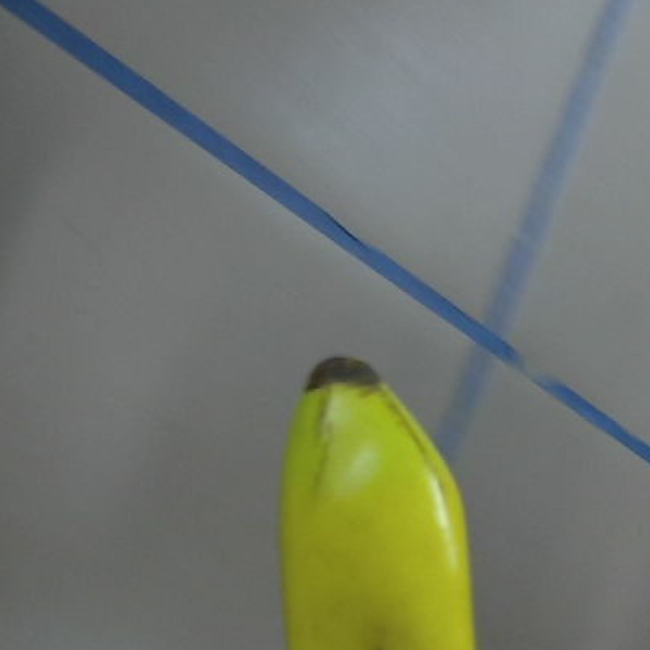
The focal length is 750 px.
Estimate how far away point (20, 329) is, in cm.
29.0
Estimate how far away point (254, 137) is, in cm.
33.5
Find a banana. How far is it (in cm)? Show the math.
Position in the image: (376, 584)
Opposite edges: (280, 544), (465, 534)
Apparent size = sqrt((465 - 280)^2 + (544 - 534)^2) = 185 px
Actual size ≈ 3.1 cm
Distance = focal length * actual size / apparent size = 750 * 3.1 / 185 = 12.6 cm
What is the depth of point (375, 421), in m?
0.12
